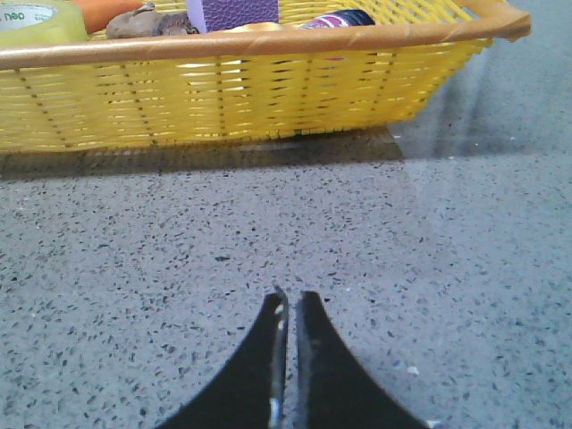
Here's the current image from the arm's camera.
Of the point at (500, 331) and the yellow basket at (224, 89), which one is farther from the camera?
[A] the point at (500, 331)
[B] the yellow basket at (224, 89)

B

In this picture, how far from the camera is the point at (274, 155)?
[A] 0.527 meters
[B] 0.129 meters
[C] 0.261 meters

C

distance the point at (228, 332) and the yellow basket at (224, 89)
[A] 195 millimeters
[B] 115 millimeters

B

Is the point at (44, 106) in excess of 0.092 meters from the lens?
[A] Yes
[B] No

A

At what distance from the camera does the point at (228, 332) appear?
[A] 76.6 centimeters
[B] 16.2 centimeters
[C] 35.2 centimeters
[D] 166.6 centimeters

B

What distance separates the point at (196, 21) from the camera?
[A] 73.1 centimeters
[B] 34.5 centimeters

B

